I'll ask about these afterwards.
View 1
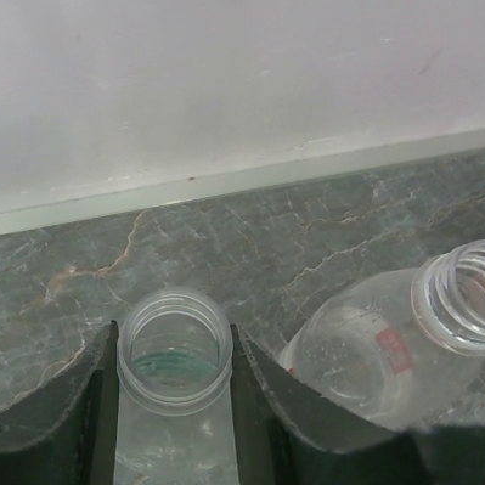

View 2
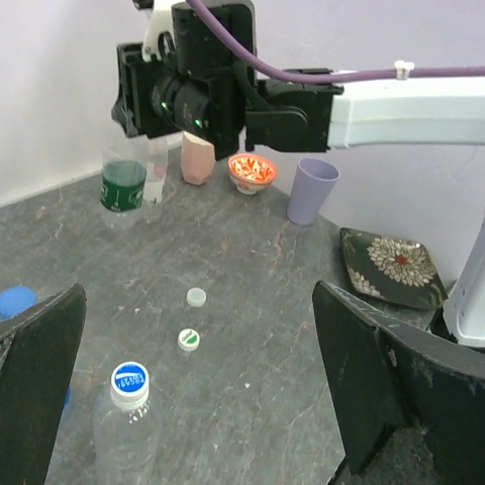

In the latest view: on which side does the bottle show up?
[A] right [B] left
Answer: [B]
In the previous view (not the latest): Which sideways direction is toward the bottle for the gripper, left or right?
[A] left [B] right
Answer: [B]
